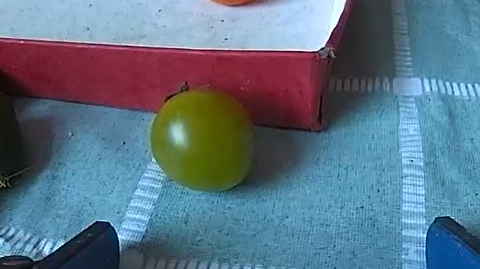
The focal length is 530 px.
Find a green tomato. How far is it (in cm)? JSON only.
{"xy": [201, 137], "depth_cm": 16.7}
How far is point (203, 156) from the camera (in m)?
0.17
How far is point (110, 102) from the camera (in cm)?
21.5
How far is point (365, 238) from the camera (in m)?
0.16
